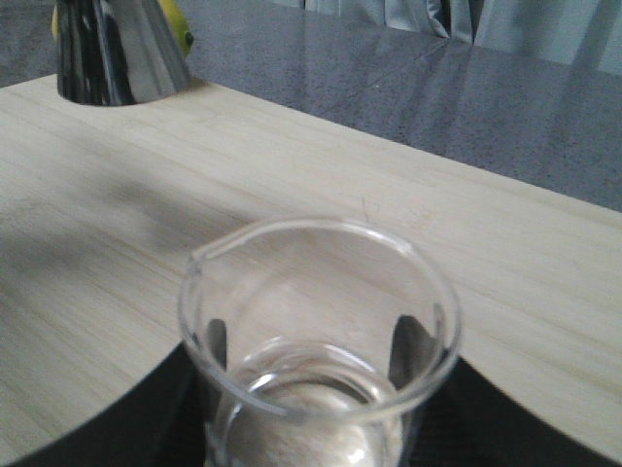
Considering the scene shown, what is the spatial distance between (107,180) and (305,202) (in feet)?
0.30

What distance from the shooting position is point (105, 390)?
0.431 feet

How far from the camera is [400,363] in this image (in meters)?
0.11

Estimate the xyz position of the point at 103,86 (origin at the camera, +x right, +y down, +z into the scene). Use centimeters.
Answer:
(-6.3, -4.1, 14.4)

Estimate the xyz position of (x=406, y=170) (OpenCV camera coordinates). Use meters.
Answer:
(0.048, -0.027, 0.248)

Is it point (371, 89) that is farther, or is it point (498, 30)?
point (498, 30)

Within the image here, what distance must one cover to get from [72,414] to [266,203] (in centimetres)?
11.5

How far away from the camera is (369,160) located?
0.840 feet

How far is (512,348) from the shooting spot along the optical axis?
0.500ft

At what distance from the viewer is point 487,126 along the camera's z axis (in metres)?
0.35

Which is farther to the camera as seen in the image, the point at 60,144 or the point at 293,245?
the point at 60,144

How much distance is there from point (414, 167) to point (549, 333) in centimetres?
11.6

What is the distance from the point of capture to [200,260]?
17.6cm

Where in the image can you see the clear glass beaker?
[316,336]

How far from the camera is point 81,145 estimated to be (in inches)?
9.76

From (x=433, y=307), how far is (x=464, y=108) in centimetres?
25.9

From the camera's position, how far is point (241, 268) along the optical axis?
172mm

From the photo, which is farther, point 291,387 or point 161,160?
point 161,160
